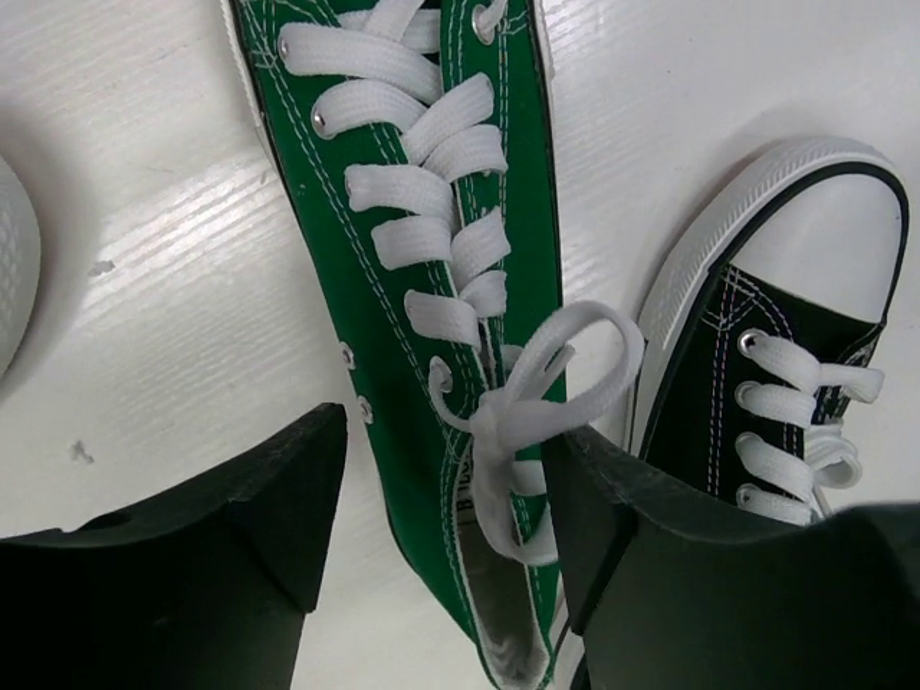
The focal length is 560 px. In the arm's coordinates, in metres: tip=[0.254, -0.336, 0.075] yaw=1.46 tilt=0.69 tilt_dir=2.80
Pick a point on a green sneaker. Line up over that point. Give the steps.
Green sneaker: pixel (417, 216)
Going straight down, the gripper lands at: (442, 414)
Gap right in the picture ≈ -0.006 m
Gap up in the picture ≈ 0.052 m
Picture right, in the arm's axes = (cos(yaw), sin(yaw)) = (cos(1.46), sin(1.46)) = (0.111, 0.994)
Picture up, in the arm's axes = (-sin(yaw), cos(yaw)) = (-0.994, 0.111)
Move = gap right × picture right + gap up × picture up = -0.006 × (0.111, 0.994) + 0.052 × (-0.994, 0.111) = (-0.052, 0.000) m
Goal = tip + move = (0.254, -0.336) + (-0.052, 0.000) = (0.202, -0.336) m
Length of the move = √((-0.052)² + 0.000²) = 0.052 m
Lined up before moving (within 0.02 m)? 0.052 ≥ 0.02, so no
